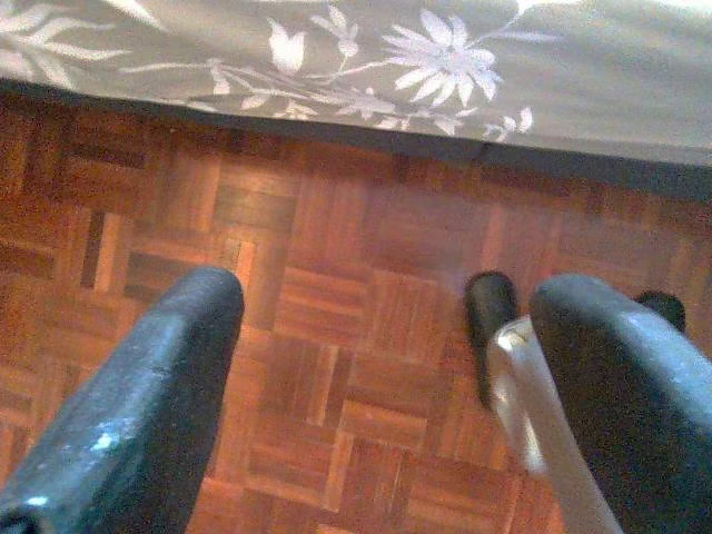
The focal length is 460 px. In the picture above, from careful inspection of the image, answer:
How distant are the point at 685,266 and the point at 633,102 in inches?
16.83

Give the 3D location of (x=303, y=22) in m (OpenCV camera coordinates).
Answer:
(-0.040, -0.161, 0.289)

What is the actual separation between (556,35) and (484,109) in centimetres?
9.9

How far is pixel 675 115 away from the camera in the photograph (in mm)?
322

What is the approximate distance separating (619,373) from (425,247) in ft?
1.884

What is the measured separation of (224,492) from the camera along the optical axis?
2.253 feet

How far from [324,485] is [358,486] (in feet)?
0.173

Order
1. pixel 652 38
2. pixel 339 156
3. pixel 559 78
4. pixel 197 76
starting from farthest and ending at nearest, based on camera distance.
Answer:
pixel 339 156, pixel 197 76, pixel 559 78, pixel 652 38

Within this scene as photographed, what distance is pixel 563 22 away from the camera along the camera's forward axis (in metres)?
0.256

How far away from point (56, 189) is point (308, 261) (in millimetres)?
412

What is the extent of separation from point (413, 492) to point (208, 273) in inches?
26.61

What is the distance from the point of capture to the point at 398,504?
2.208 ft

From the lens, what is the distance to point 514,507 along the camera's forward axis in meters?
0.664

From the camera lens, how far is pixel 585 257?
632 millimetres

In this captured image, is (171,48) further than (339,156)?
No

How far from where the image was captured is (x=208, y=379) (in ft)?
0.256

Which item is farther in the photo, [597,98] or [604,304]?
[597,98]

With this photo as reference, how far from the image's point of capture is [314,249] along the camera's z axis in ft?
2.137

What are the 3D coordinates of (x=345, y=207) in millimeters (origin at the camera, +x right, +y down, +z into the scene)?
(-26, -88, 644)

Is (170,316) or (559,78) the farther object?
(559,78)

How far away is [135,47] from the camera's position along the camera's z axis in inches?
13.49

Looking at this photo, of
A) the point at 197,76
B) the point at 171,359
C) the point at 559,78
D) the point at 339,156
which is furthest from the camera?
the point at 339,156

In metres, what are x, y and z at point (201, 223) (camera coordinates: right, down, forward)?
(-0.240, -0.067, 0.659)
